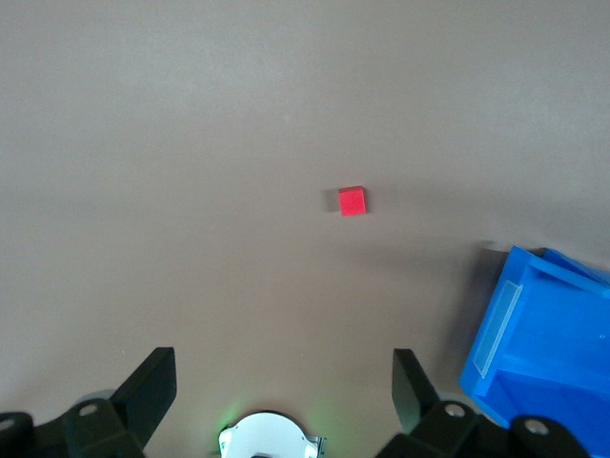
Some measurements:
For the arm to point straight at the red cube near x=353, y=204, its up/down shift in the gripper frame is 3 in up.
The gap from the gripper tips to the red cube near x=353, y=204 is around 16 in.
